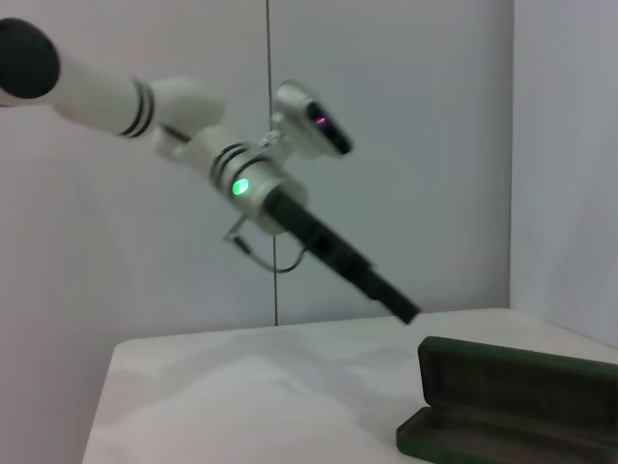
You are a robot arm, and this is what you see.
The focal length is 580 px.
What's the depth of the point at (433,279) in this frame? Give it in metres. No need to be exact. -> Approx. 0.95 metres.
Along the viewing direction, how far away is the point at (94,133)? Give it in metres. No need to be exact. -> Approx. 0.79 metres.
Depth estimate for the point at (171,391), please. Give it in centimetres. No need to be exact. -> Approx. 63 centimetres.
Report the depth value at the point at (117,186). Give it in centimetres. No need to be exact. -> Approx. 80 centimetres.
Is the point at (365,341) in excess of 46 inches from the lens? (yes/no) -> No.
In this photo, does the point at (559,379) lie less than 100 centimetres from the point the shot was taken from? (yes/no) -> Yes.
